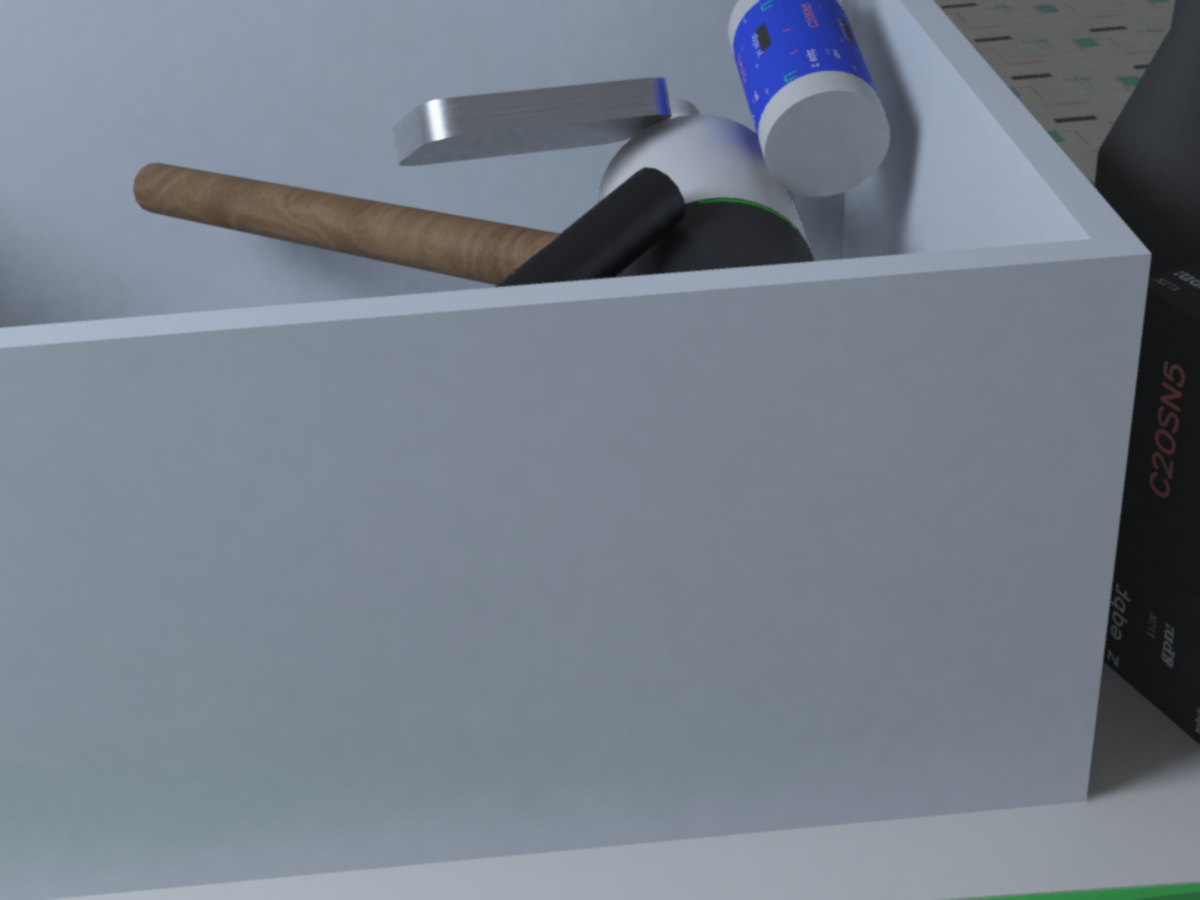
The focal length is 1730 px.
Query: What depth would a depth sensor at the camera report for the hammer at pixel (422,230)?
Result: 709 mm
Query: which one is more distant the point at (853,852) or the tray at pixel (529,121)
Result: The tray at pixel (529,121)
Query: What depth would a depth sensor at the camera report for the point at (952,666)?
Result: 600 mm
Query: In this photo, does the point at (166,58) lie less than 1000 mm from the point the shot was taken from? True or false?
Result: True
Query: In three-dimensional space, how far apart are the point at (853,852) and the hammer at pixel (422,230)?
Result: 299 mm
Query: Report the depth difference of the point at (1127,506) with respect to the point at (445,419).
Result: 129 mm
